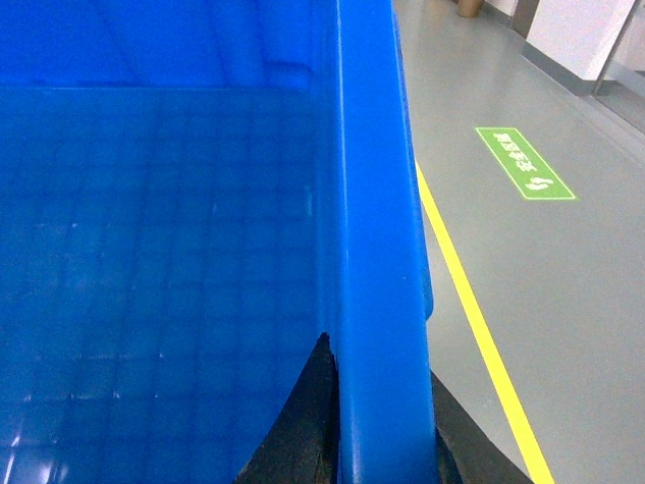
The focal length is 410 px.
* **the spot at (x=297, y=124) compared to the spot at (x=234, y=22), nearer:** spot at (x=234, y=22)
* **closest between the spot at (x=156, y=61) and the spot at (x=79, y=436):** spot at (x=79, y=436)
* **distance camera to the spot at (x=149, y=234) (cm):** 25.1
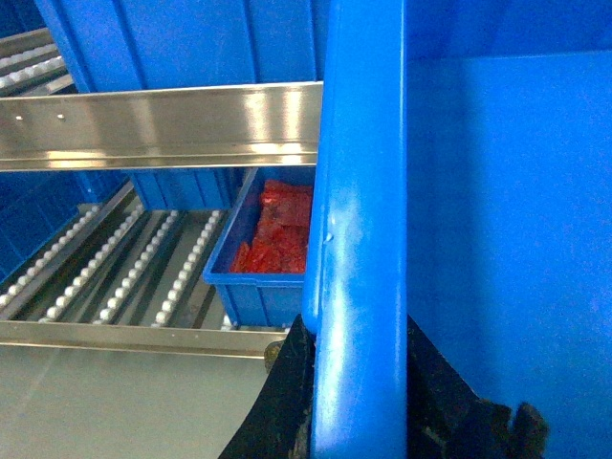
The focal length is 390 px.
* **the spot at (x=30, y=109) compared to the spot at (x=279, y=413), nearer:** spot at (x=279, y=413)
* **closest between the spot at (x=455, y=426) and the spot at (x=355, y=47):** spot at (x=455, y=426)
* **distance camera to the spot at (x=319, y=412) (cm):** 6.6
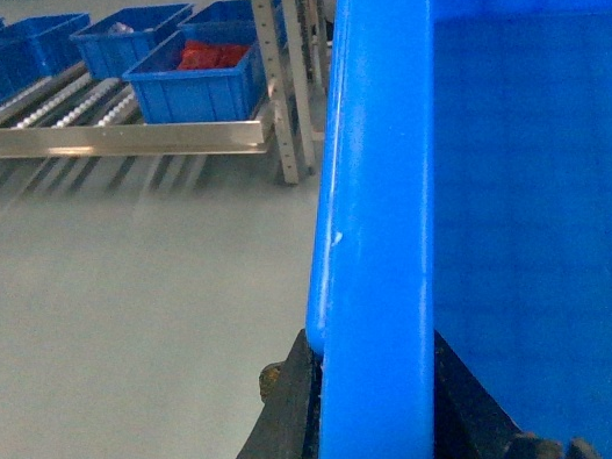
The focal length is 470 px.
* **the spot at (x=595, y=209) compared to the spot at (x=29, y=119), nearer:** spot at (x=595, y=209)
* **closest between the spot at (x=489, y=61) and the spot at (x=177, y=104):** spot at (x=489, y=61)
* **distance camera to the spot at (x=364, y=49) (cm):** 8.1
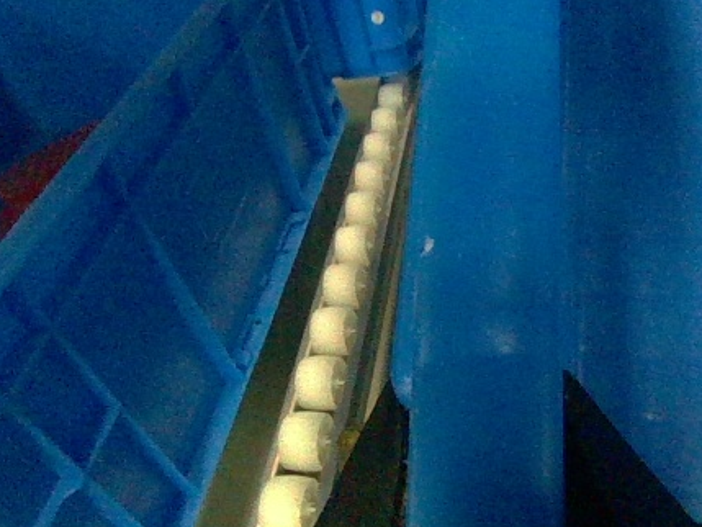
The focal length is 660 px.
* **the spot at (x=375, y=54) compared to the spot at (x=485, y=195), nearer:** spot at (x=485, y=195)
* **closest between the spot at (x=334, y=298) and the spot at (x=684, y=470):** spot at (x=684, y=470)
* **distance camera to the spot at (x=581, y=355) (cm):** 23.7
